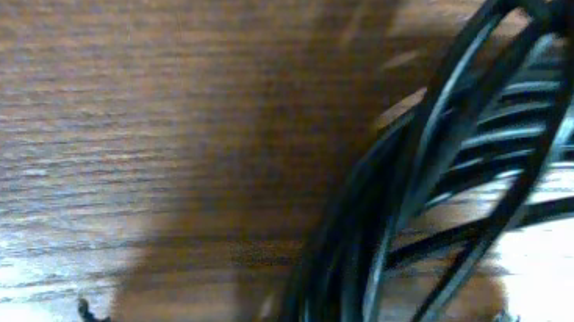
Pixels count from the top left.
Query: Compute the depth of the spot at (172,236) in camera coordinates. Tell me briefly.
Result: Approximately 3.8 inches.
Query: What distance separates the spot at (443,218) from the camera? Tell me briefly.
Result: The depth is 3.6 inches.
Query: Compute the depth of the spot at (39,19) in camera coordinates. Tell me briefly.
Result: About 3.5 inches from the camera.
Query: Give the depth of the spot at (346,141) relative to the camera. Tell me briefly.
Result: Maybe 3.6 inches.
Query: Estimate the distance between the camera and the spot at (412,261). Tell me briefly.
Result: Roughly 3.6 inches.
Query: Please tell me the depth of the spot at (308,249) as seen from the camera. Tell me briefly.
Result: Looks like 3.4 inches.
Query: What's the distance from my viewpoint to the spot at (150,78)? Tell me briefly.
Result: The spot at (150,78) sits about 3.6 inches away.
